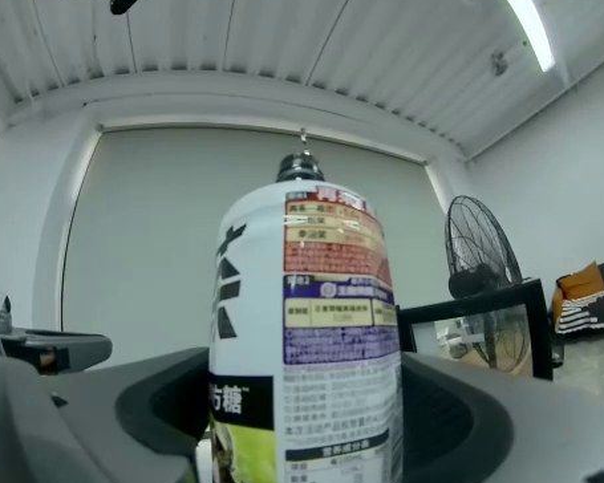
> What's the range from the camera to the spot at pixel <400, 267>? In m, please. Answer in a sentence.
I'd estimate 1.66 metres.
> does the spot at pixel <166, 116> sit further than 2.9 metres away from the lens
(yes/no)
no
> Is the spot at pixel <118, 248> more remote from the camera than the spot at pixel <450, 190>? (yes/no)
no
